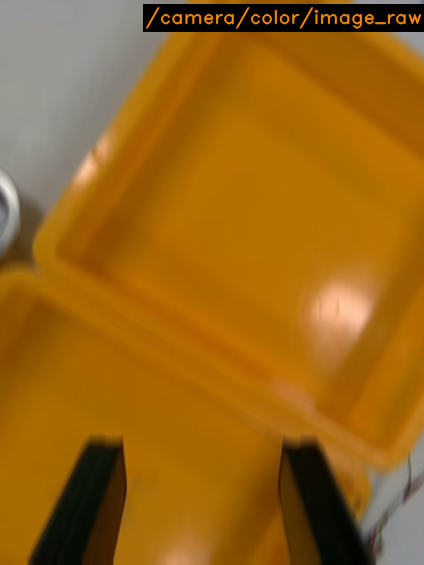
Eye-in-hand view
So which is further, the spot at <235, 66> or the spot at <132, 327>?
the spot at <235, 66>

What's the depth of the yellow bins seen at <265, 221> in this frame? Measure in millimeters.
about 332 mm

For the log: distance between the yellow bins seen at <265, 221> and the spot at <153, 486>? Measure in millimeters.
about 271 mm

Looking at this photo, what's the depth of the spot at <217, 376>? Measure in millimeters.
about 264 mm

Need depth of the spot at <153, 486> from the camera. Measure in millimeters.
about 324 mm

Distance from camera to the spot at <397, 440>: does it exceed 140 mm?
yep

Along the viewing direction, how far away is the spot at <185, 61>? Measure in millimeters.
about 274 mm

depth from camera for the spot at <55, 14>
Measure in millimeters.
about 306 mm

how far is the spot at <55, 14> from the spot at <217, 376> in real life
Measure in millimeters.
about 343 mm

